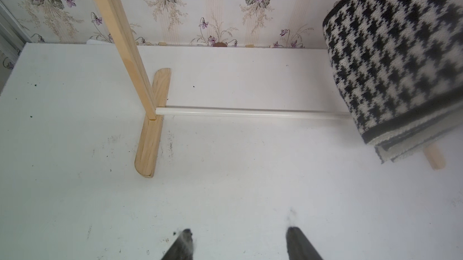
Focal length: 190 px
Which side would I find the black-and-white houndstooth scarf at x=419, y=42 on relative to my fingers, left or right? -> right
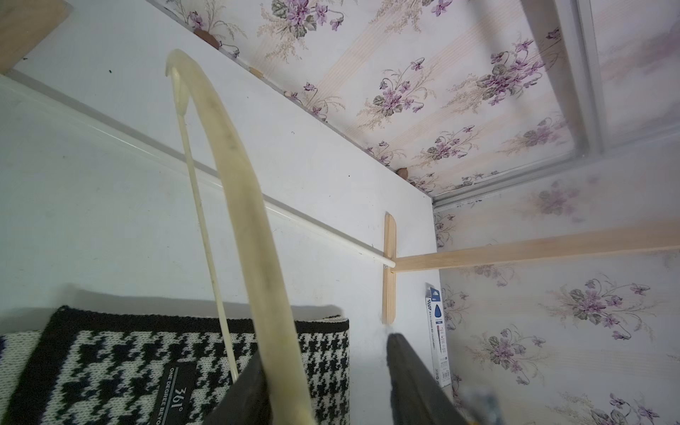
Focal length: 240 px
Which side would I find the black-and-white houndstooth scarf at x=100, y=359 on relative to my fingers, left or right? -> left
